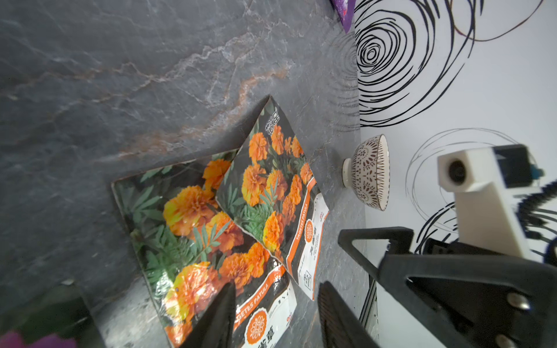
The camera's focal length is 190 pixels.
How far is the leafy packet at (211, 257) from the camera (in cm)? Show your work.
True size: about 7.4 cm
Edge pixels: (147, 281), (256, 241)
Apparent size = sqrt((256 - 147)^2 + (281 - 241)^2) = 116 px
Depth = focal length * true size / apparent size = 190 * 7.4 / 116 = 12.1 cm
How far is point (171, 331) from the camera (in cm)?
10.8
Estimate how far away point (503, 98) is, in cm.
33.6
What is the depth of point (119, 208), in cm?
9.0
